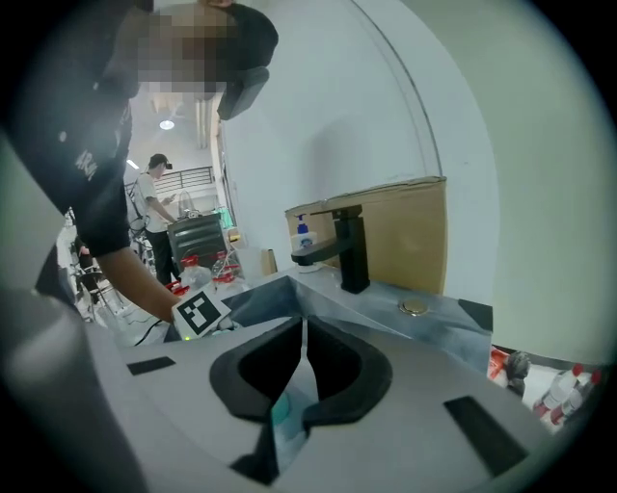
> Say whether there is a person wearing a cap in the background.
Yes, there is.
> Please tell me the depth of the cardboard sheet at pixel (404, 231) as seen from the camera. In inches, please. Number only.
10.2
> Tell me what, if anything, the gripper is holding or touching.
The gripper appears to have a thin whitish and teal object between its black jaws.
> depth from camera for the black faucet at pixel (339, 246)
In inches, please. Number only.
9.6
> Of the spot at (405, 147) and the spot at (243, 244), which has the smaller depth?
spot at (405, 147)
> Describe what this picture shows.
A fisheye view from a gripper shows a mock sink with a black faucet and a pump bottle in front of a cardboard panel, with one person leaning in at the left and others in the room behind.
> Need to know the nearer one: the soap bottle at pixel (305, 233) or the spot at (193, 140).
soap bottle at pixel (305, 233)
